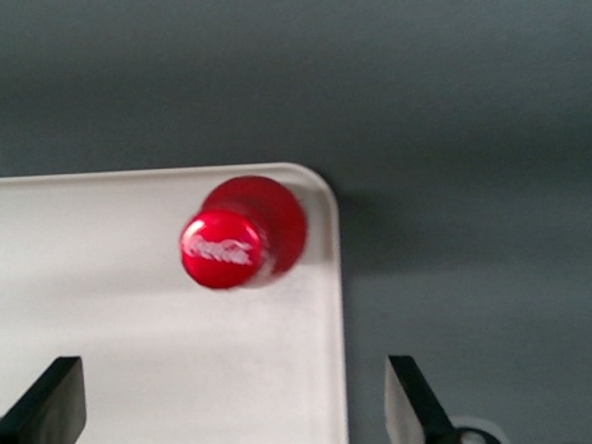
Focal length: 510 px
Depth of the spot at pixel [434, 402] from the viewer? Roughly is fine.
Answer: 0.12m
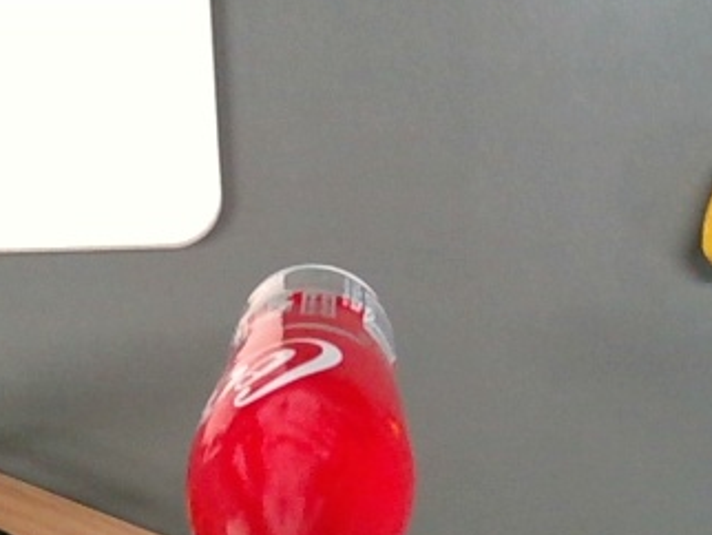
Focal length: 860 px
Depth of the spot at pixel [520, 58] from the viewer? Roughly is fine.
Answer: 0.55m
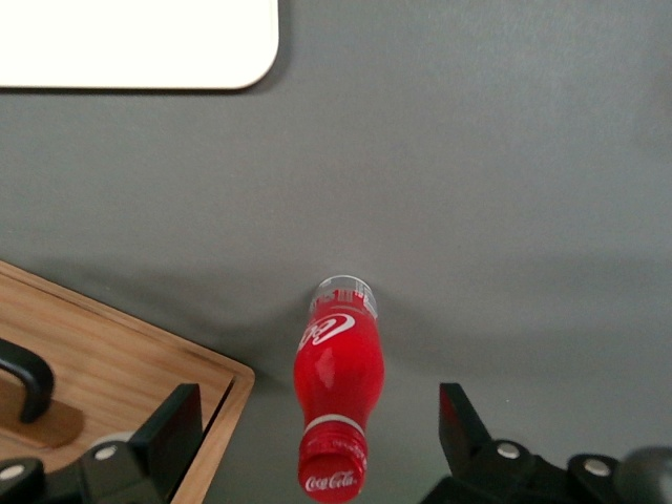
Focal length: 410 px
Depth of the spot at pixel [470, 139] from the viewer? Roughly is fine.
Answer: 0.30m
